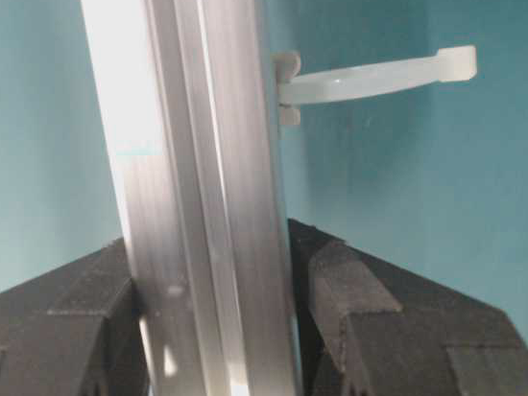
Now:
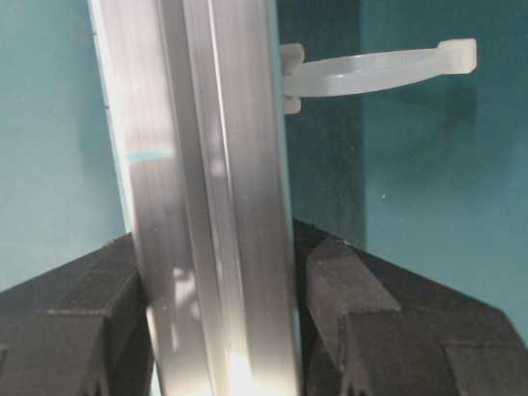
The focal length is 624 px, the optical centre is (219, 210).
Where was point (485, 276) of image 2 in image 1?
[426, 168]
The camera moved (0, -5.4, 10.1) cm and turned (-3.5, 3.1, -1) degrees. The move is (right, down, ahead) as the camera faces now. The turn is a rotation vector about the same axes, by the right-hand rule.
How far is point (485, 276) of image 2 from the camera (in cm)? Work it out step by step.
In image 1: (426, 168)
Lens distortion: small
Corrected for the turn = (426, 168) rotated by (3.5, -3.1, 1) degrees = (391, 134)
Shift in y = 134 - 276 = -142 px
Pixels from centre = 134 - 210 = -76 px
Depth = (focal length × move down - pixels from centre × move ahead) / shift = (624 × (-5.4) - (-76) × 10.1) / (-142) = (-3369.6 - (-767.6)) / (-142) = -2602 / (-142) = 18.3 cm
